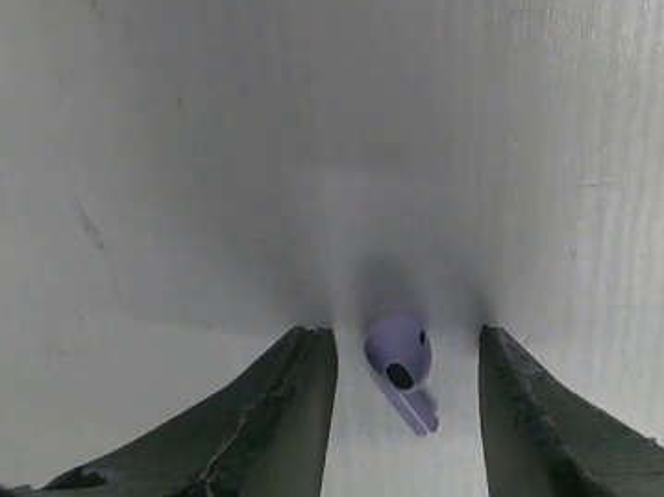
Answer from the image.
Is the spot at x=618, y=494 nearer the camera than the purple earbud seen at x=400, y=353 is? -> Yes
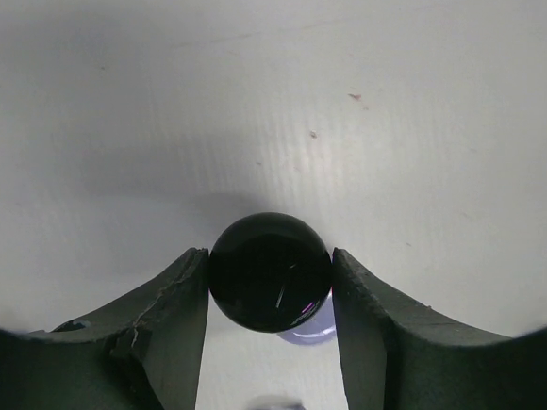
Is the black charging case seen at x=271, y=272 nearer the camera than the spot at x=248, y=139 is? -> Yes
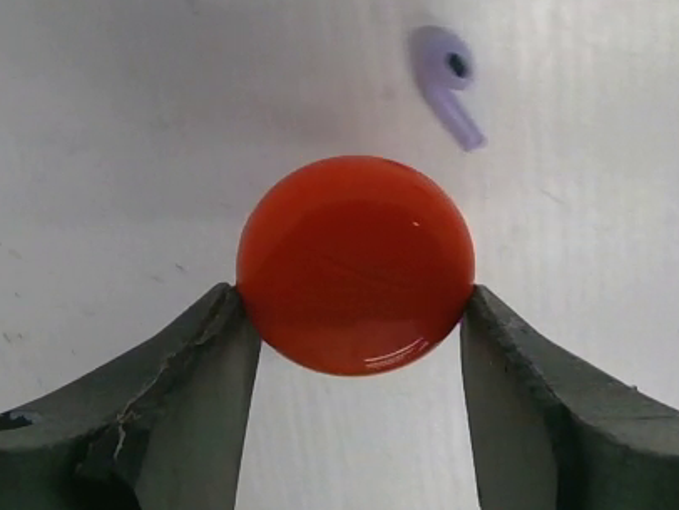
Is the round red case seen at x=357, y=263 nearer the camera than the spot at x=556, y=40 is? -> Yes
